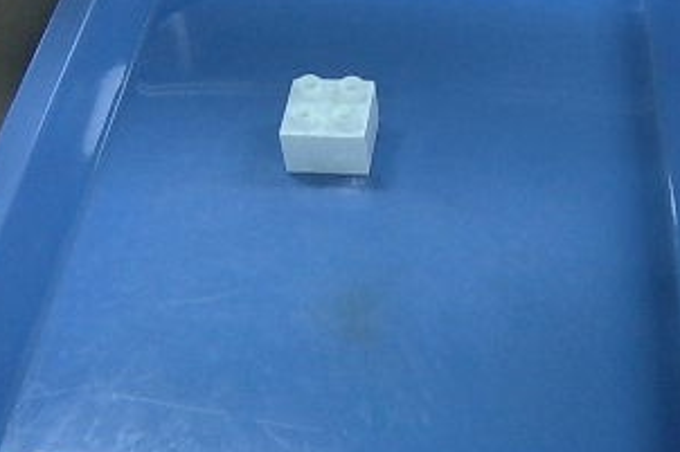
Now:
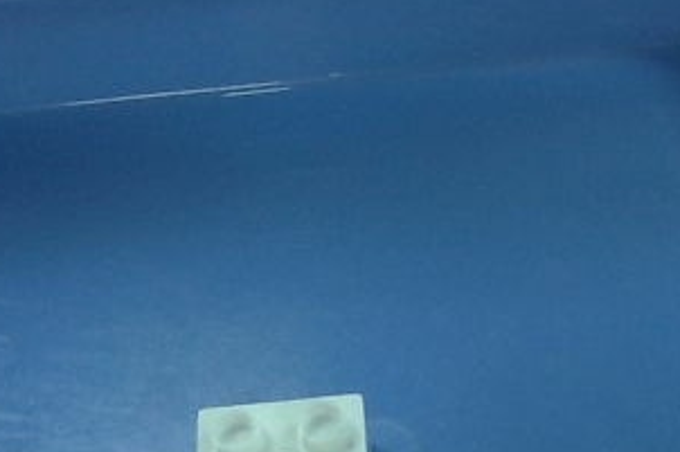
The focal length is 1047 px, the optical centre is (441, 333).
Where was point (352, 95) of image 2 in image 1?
out of view
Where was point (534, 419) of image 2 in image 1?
[468, 121]
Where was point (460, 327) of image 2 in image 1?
[441, 79]
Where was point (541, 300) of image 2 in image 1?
[488, 72]
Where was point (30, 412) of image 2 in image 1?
[210, 90]
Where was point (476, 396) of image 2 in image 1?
[440, 109]
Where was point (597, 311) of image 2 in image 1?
[518, 80]
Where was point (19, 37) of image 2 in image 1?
out of view
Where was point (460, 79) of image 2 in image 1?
out of view
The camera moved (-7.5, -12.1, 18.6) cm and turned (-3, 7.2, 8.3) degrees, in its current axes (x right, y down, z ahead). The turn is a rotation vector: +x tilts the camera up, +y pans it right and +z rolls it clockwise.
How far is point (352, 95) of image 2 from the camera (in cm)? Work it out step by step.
Match in image 1: out of view, so can't triangulate
Estimated depth ≈ 28.1 cm
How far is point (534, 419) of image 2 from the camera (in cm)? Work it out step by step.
Match in image 1: (468, 121)
Lens distortion: small
Corrected for the turn = (468, 121) rotated by (3, -7.2, -8.3) degrees = (300, 70)
Parallax in y = 70 − 419 = -349 px
Pixels from centre = 70 − 333 = -263 px
Depth = (focal length × move down − pixels from centre × move ahead) / parallax = (1047 × (-12.1) − (-263) × 18.6) / (-349) = (-12668.7 − (-4891.8)) / (-349) = -7776.9 / (-349) = 22.3 cm
